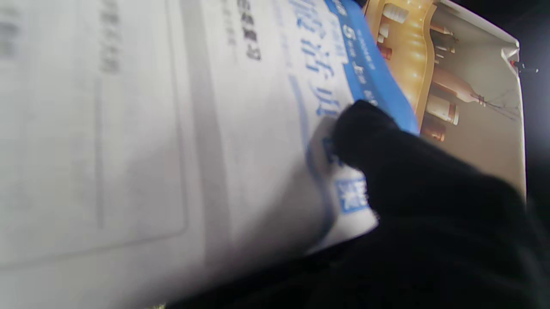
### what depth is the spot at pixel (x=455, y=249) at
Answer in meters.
0.049 meters

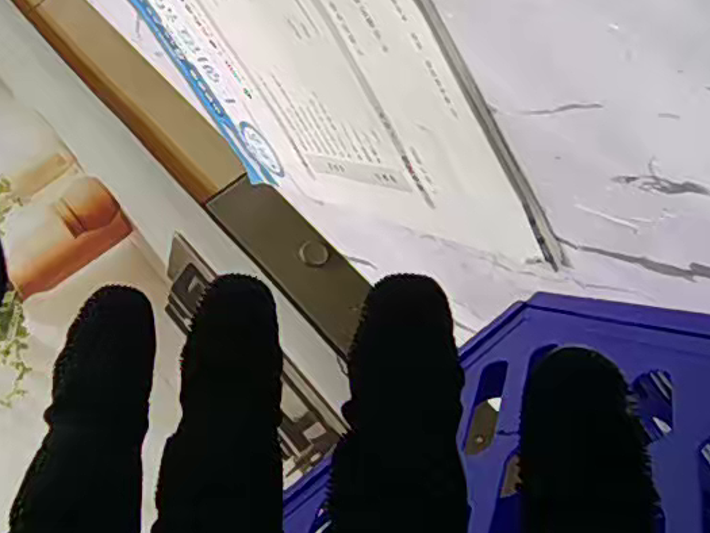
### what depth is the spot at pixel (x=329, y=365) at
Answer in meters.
0.598 meters

